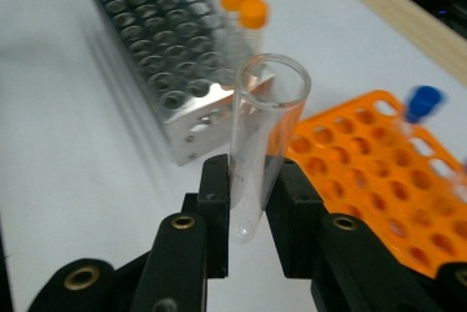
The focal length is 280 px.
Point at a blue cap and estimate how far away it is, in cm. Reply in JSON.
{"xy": [426, 99], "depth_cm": 15.8}
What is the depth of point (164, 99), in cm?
22.7
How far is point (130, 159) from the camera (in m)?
0.285
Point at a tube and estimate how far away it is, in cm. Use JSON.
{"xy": [271, 78], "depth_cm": 6.3}
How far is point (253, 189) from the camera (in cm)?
8.2
